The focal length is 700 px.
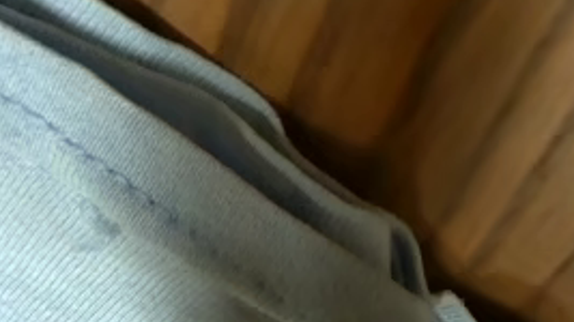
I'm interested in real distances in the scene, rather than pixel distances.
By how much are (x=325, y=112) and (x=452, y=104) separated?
0.052 ft

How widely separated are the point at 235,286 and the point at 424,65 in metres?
0.041

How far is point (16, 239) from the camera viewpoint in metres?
0.104

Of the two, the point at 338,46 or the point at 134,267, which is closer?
the point at 338,46

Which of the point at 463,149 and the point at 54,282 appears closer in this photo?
the point at 463,149

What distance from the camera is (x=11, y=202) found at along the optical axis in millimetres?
101

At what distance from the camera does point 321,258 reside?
93 millimetres

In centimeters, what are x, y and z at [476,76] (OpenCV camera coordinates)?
(2.2, -1.0, 8.0)

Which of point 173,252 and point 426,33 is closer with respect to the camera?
point 426,33

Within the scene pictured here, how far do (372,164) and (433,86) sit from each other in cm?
1.4

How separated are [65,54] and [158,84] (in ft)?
0.038

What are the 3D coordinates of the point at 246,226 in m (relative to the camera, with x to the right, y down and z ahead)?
(-0.005, 0.008, 0.094)

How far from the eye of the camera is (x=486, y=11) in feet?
0.247

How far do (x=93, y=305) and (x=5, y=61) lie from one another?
3.8cm

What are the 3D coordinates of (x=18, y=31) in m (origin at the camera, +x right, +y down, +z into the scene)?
(-0.032, -0.016, 0.088)

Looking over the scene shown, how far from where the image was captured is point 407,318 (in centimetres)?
9.0

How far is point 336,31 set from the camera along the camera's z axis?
8.1cm

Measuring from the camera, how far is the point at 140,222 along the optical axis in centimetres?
9.8

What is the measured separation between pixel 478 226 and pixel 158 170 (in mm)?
43

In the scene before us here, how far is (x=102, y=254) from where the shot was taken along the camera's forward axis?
103 mm

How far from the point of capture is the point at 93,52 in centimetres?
8.8
